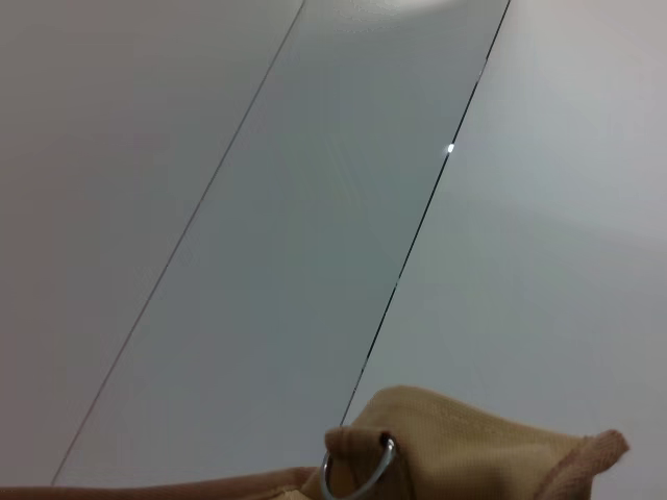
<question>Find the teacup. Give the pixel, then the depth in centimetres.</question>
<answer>not in frame</answer>
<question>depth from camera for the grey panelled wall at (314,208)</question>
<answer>approx. 69.3 centimetres</answer>
